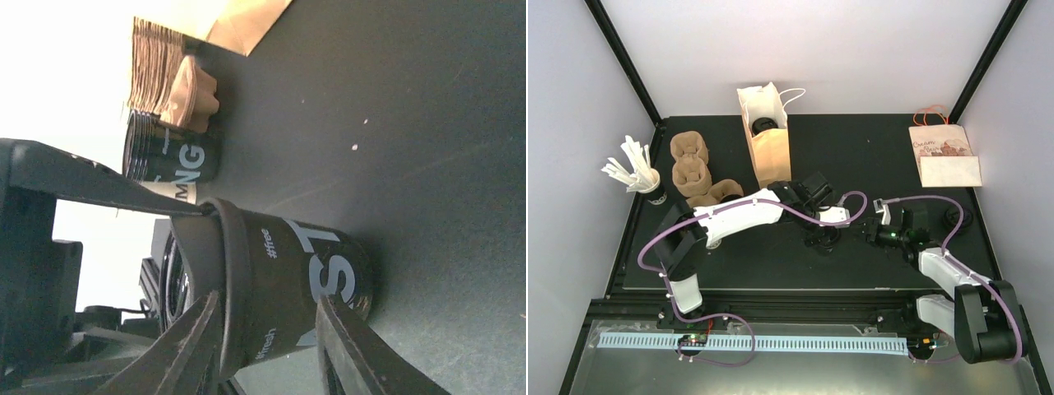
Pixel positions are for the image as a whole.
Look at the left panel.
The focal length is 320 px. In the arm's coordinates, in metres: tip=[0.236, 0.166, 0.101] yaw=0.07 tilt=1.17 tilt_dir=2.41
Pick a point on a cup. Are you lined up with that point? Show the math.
Cup: at (279, 280)
Going straight down, the gripper lands at: (454, 302)
Offset right in the image: about -0.031 m
Offset up in the image: about 0.009 m
Image right, in the arm's axes = (cos(yaw), sin(yaw)) = (cos(0.07), sin(0.07)) = (0.998, 0.070)
Image up, in the arm's axes = (-sin(yaw), cos(yaw)) = (-0.070, 0.998)
Move = offset right * image right + offset up * image up = -0.031 * (0.998, 0.070) + 0.009 * (-0.070, 0.998) = (-0.032, 0.007) m
New position = tip + move = (0.236, 0.166) + (-0.032, 0.007) = (0.204, 0.173) m
Length of the move = sqrt((-0.032)^2 + 0.007^2) = 0.033 m
Lined up (within 0.02 m)? 0.033 >= 0.02, so no
